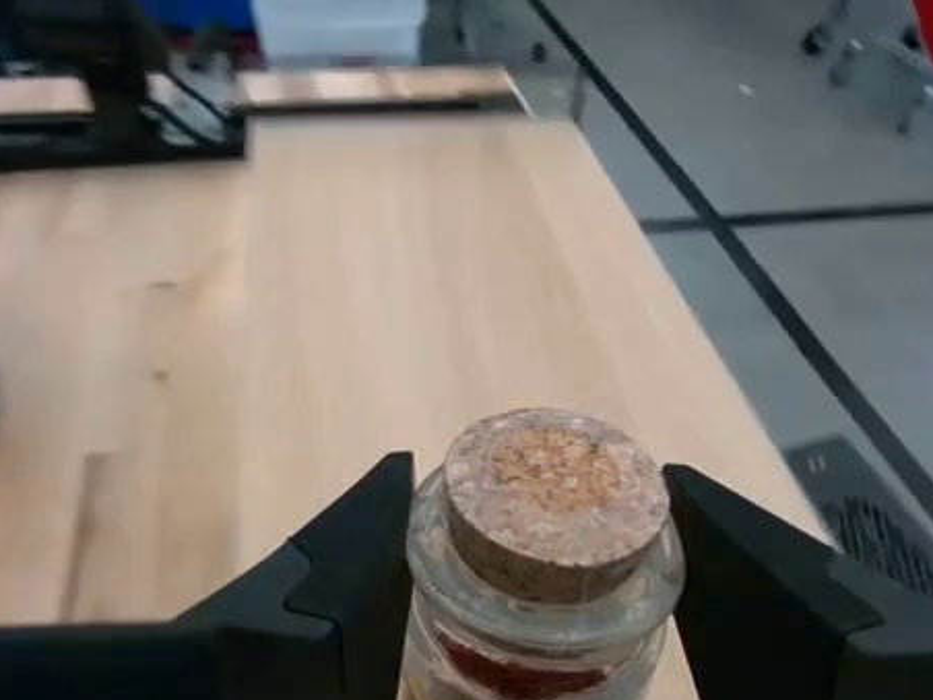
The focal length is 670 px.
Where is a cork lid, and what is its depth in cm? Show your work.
Location: (554, 484)
Edges: (446, 505), (667, 505)
Size in pixels = 667 − 446 = 221 px
Actual size ≈ 2.8 cm
Distance from the camera = focal length × actual size ÷ size in pixels = 670 × 2.8 ÷ 221 = 8.5 cm
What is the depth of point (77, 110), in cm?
66.7
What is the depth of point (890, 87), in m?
2.843
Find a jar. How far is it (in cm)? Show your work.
Location: (531, 641)
Edges: (413, 576), (682, 576)
Size in pixels = 682 − 413 = 269 px
Actual size ≈ 3.4 cm
Distance from the camera = focal length × actual size ÷ size in pixels = 670 × 3.4 ÷ 269 = 8.5 cm
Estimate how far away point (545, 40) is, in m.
2.876
